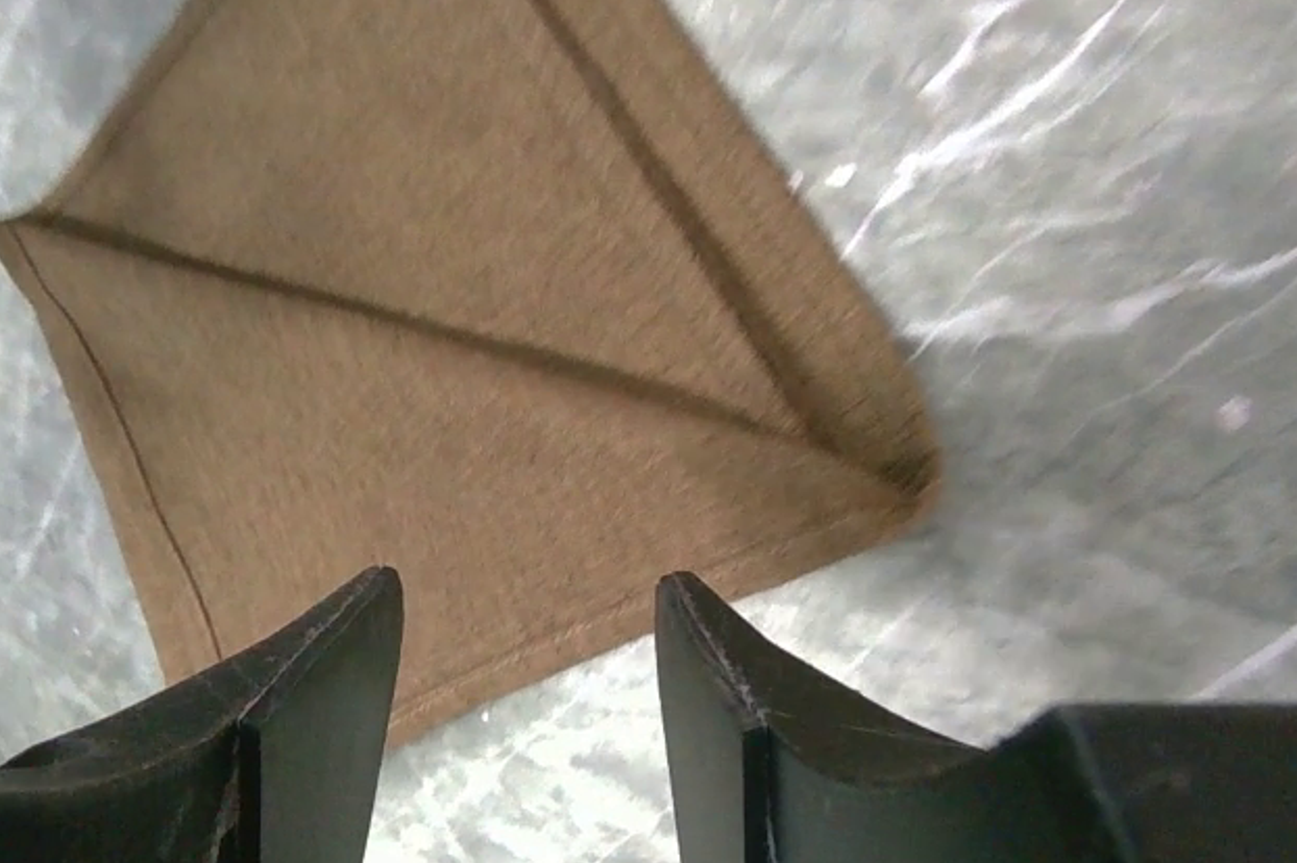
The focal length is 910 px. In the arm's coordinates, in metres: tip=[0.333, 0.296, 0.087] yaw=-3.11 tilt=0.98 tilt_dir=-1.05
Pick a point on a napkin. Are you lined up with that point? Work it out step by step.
Napkin: pixel (476, 355)
Spot straight below the gripper: (718, 546)
Offset right in the picture ≈ -0.067 m
Offset up in the picture ≈ 0.047 m
Picture right, in the arm's axes = (cos(yaw), sin(yaw)) = (cos(-3.11), sin(-3.11)) = (-1.000, -0.032)
Picture up, in the arm's axes = (-sin(yaw), cos(yaw)) = (0.032, -1.000)
Move = offset right × picture right + offset up × picture up = -0.067 × (-1.000, -0.032) + 0.047 × (0.032, -1.000) = (0.069, -0.045) m
New position = tip + move = (0.333, 0.296) + (0.069, -0.045) = (0.402, 0.251) m
Length of the move = √(0.069² + (-0.045)²) = 0.082 m
Lined up (within 0.02 m)? 0.082 ≥ 0.02, so no
